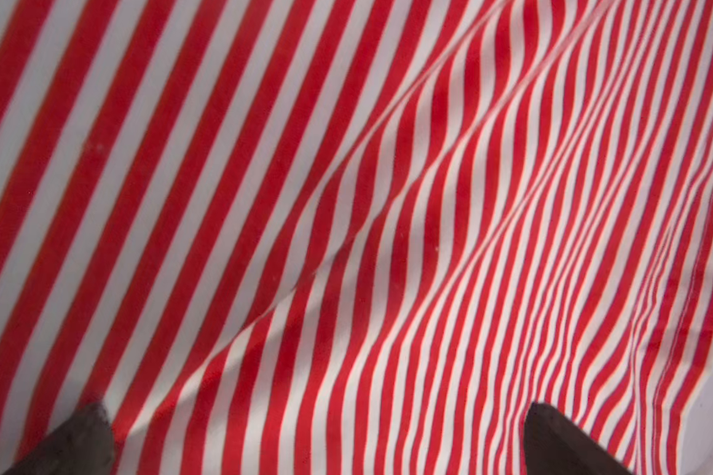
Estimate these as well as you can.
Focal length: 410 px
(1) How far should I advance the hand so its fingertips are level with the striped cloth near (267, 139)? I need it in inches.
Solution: 1.1in more.
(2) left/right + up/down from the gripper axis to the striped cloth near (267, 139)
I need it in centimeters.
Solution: You'd move 1.3cm left and 5.5cm up.
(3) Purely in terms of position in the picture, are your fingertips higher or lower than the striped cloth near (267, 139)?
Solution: The fingertips are lower in the picture.
